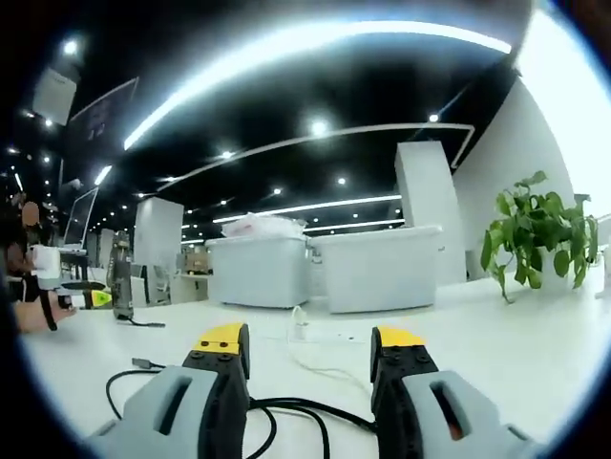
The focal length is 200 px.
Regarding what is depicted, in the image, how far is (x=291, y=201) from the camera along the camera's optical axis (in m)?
5.29

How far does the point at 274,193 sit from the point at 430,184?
356.3 cm

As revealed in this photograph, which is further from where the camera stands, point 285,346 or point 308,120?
point 308,120

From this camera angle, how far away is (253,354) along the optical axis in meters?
0.29

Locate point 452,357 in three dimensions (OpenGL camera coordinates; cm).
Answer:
(19.8, -18.4, -19.7)

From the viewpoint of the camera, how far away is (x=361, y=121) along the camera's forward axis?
2666 millimetres

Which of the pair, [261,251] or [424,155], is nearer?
[261,251]

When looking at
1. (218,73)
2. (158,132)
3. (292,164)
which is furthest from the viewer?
(292,164)

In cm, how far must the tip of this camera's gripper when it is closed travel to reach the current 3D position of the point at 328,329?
36.2

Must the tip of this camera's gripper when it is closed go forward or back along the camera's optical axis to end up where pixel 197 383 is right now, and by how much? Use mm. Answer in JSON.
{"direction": "back", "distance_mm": 80}

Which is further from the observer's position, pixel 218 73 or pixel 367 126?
pixel 367 126

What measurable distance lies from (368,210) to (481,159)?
322.4 centimetres

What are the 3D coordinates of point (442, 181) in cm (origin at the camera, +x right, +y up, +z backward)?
(183.6, 69.8, -242.5)

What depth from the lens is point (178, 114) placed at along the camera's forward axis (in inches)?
82.76

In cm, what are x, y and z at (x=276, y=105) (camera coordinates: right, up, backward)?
(-52.2, 169.5, -235.2)

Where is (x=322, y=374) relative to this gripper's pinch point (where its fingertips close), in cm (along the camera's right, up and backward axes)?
(-0.1, -14.4, -9.9)

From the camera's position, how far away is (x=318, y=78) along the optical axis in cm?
192.9

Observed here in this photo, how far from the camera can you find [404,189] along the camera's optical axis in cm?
285.5

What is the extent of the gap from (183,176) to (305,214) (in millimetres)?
3344

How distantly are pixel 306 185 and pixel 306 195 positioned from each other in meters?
0.41

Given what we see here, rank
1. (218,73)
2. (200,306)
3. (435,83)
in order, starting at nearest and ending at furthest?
(200,306), (218,73), (435,83)

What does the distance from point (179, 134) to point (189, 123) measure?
0.33m

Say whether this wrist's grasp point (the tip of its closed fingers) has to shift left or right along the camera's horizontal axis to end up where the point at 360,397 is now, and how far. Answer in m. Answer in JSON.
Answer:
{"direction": "right", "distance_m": 0.039}

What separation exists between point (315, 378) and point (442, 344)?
215 millimetres

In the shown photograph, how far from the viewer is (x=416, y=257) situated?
52.7 cm

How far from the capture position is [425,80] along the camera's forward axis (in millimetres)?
1688

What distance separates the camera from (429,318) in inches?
15.68
